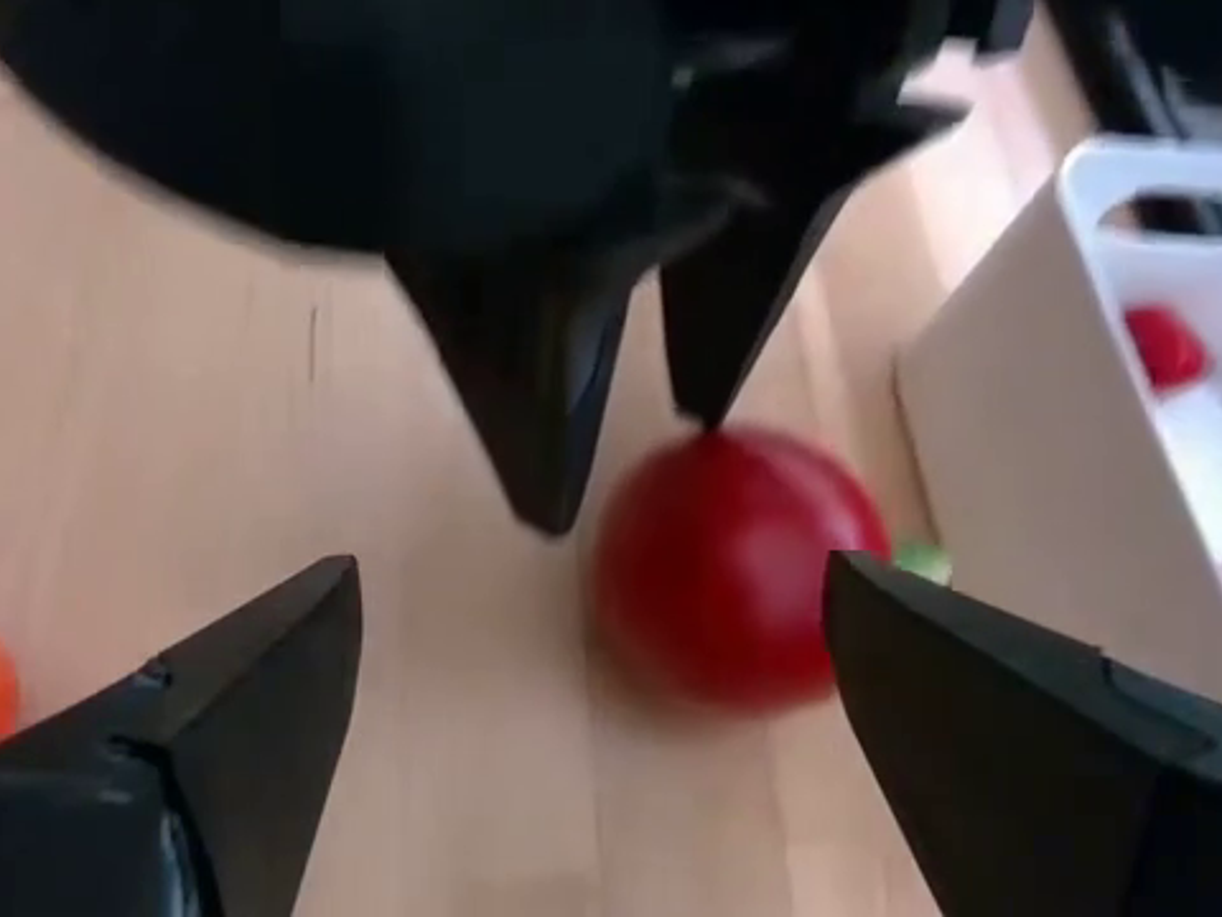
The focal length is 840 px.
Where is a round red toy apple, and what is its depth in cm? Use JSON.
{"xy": [734, 510], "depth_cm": 18.2}
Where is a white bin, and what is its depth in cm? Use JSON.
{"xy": [1106, 485], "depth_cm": 18.9}
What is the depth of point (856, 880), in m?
0.206
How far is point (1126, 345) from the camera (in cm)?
18.4
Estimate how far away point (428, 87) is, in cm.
6.1
